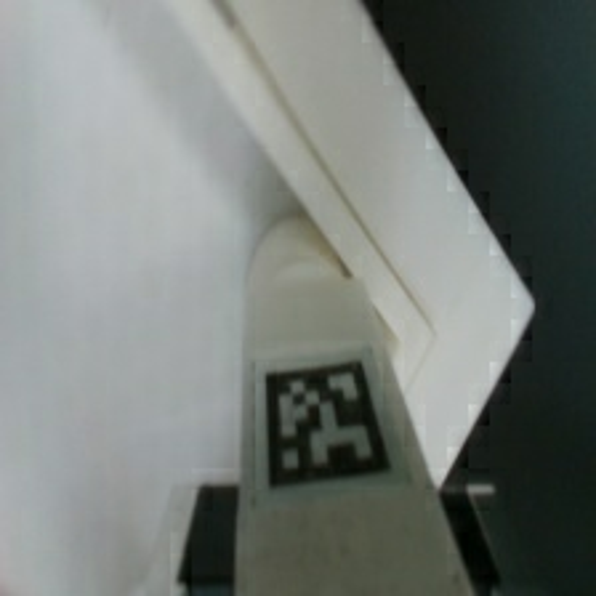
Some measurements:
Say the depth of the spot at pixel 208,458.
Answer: 5.6 in.
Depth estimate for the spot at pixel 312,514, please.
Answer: 2.5 in.
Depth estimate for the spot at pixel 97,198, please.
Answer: 4.8 in.
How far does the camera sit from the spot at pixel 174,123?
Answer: 4.7 in.
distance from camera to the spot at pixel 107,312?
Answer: 5.1 in.
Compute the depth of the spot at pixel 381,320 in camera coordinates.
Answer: 4.4 in.
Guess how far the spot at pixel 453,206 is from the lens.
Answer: 4.2 in.
